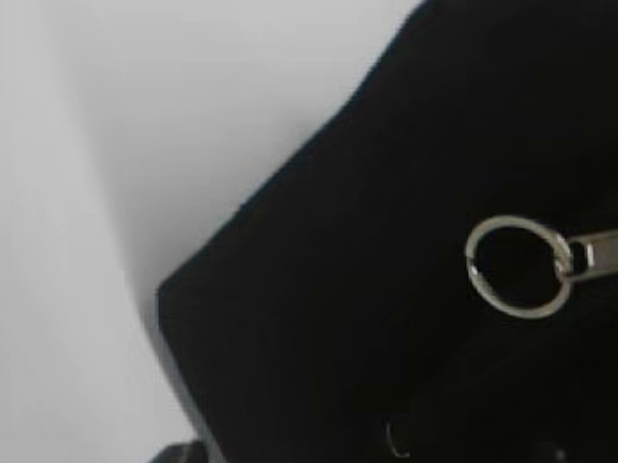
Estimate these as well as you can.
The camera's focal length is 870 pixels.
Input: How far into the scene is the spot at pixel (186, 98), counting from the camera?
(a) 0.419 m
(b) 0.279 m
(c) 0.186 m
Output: b
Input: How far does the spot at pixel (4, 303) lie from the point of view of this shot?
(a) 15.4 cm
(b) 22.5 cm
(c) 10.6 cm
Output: b
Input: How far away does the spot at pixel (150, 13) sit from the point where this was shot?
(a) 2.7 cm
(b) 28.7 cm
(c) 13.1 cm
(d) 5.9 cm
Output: b
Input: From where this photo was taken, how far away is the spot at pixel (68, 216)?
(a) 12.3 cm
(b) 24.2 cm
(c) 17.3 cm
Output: b
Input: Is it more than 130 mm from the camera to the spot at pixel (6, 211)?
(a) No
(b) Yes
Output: b
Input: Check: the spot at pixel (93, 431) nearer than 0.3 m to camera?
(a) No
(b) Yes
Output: b
